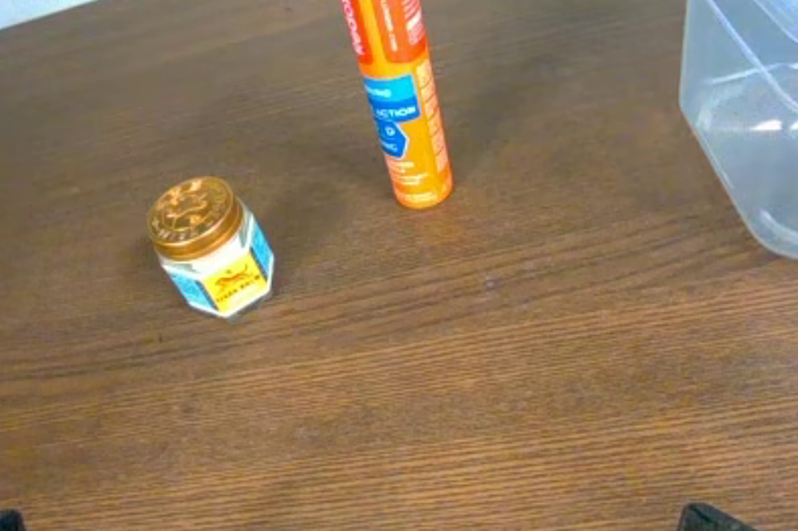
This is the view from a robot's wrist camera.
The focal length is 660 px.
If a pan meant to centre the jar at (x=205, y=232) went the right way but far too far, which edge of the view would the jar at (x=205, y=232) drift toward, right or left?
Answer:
Right.
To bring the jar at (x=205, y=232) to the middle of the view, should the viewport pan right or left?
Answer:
Left.
